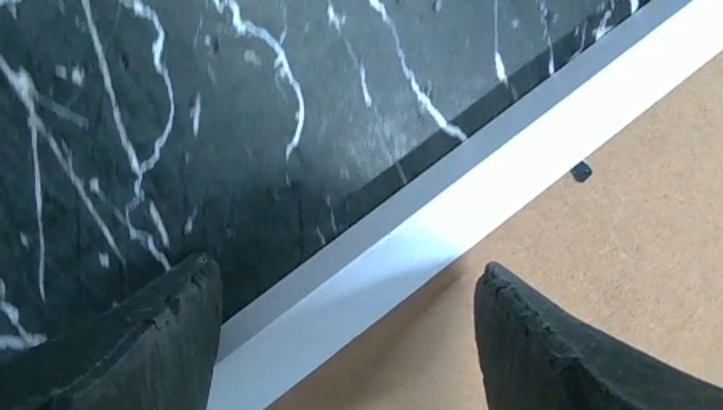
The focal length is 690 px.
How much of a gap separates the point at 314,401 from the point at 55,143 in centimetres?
7.9

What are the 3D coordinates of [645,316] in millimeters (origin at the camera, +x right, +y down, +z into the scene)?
(76, 30, 187)

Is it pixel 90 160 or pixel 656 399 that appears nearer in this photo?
pixel 656 399

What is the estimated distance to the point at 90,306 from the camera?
0.144 metres

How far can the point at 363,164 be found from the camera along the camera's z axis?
0.156 m

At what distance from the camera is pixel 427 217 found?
6.02 inches

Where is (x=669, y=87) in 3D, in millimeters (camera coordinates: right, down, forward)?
(73, -28, 163)

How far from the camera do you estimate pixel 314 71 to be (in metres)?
0.147

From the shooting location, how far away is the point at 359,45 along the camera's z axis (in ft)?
0.489

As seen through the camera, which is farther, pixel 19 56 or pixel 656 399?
pixel 19 56

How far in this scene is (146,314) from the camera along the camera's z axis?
0.349ft

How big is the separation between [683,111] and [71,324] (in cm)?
15.3

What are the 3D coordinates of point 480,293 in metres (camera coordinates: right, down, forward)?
(0.024, 0.018, 0.139)

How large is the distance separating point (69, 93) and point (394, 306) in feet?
0.271

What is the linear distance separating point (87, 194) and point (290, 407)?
0.064 metres

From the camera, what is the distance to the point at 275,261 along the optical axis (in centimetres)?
15.5

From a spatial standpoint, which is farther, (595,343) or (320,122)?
(320,122)

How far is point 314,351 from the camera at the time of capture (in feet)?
0.501

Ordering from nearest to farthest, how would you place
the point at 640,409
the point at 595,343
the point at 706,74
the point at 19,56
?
the point at 640,409 < the point at 595,343 < the point at 19,56 < the point at 706,74

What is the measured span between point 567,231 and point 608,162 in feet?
0.065

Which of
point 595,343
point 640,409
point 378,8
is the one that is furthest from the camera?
point 378,8

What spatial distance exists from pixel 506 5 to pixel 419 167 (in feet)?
0.138

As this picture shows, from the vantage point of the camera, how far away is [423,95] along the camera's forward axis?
15.7 cm
